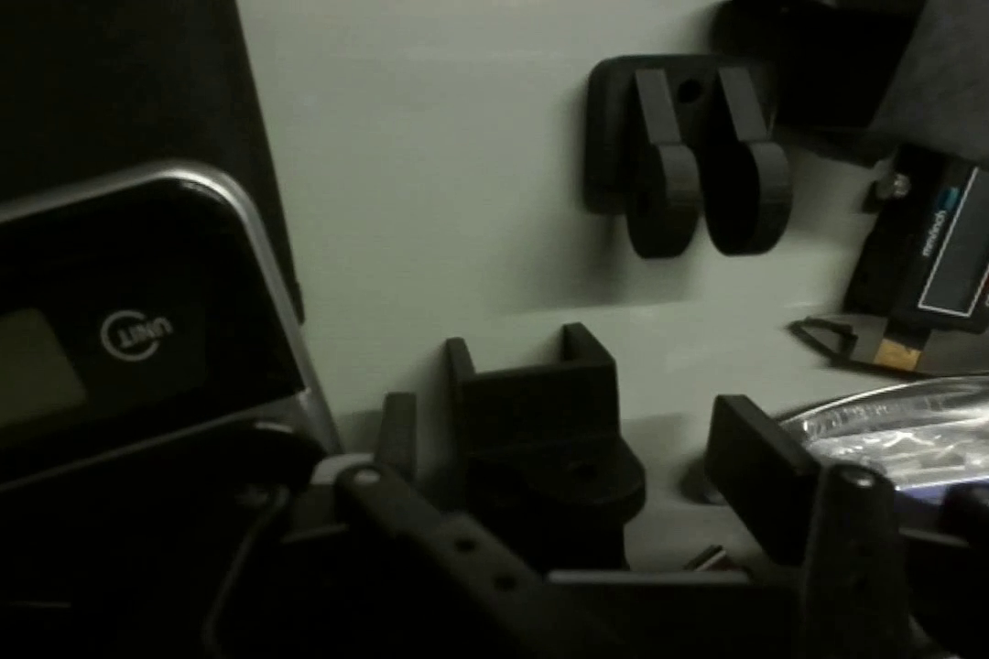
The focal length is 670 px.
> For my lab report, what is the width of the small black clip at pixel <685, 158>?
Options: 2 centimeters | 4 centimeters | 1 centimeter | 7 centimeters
4 centimeters
